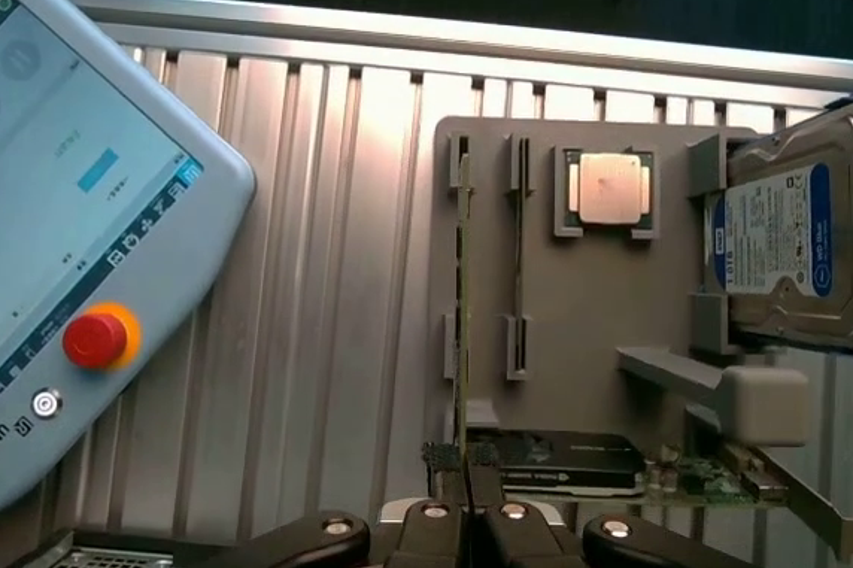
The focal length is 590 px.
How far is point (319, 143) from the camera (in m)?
0.377
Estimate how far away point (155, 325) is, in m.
0.328
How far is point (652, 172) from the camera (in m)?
0.358
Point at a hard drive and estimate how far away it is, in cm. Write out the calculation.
Position in the image: (801, 261)
Edge pixels: (806, 346), (810, 120)
Apparent size = √((810 - 806)² + (346 - 120)²) = 226 px
Actual size ≈ 10.3 cm
Depth = focal length · actual size / apparent size = 590 · 10.3 / 226 = 26.9 cm
